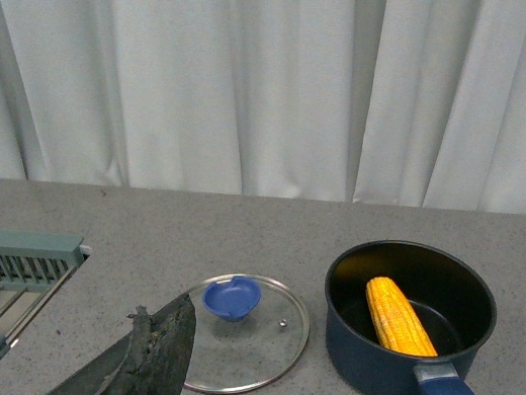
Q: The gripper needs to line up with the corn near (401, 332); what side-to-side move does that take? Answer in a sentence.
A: Taken left-right from the claw, the corn near (401, 332) is located 6.5 cm right.
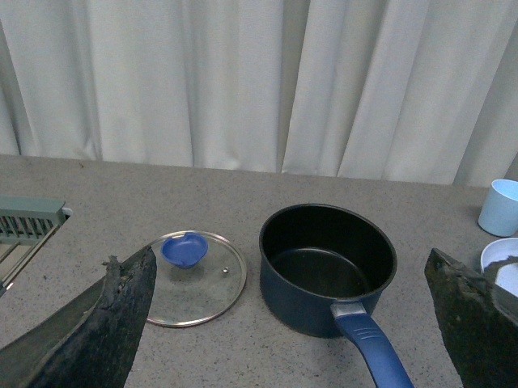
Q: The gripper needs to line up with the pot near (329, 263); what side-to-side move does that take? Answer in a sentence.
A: Taken left-right from the claw, the pot near (329, 263) is located 9.7 cm right.
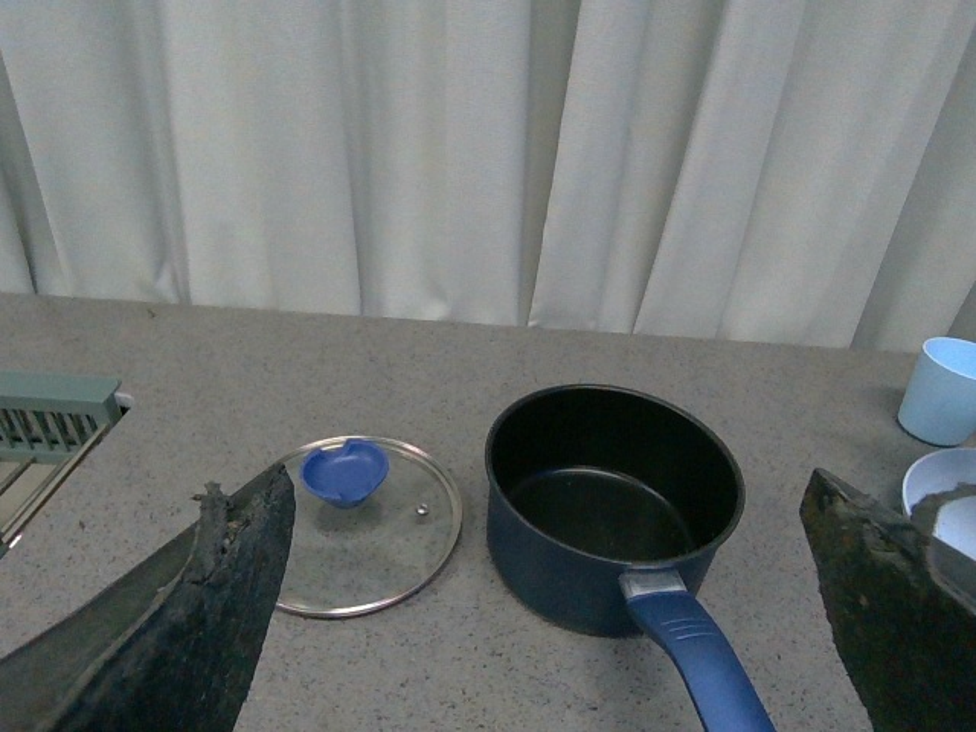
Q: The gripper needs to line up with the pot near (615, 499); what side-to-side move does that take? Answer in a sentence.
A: Taken left-right from the claw, the pot near (615, 499) is located 9.1 cm right.
